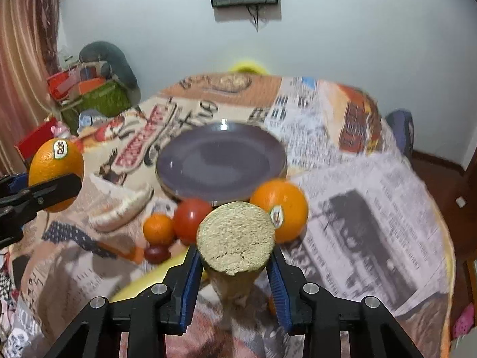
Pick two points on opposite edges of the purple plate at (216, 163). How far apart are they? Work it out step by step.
Real size ≈ 18.9 cm
Opposite edges: (156, 175), (284, 150)
Size in pixels = √((284 − 156)² + (175 − 150)²) = 130 px
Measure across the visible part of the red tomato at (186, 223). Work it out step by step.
Real size ≈ 4.5 cm
Opposite edges: (179, 237), (199, 199)
Size in pixels = √((199 − 179)² + (237 − 199)²) = 43 px
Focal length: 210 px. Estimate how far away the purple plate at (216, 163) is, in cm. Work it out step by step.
Distance = focal length × real size ÷ size in pixels = 210 × 18.9 ÷ 130 = 30.5 cm
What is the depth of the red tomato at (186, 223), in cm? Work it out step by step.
Distance = focal length × real size ÷ size in pixels = 210 × 4.5 ÷ 43 = 22.0 cm
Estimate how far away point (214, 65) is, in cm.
118.3
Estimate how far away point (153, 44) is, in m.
1.105
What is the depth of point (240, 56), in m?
1.105
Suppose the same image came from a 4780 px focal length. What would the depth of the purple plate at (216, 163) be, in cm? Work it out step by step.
Distance = focal length × real size ÷ size in pixels = 4780 × 18.9 ÷ 130 = 694.9 cm
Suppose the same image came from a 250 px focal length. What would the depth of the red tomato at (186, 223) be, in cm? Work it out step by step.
Distance = focal length × real size ÷ size in pixels = 250 × 4.5 ÷ 43 = 26.2 cm
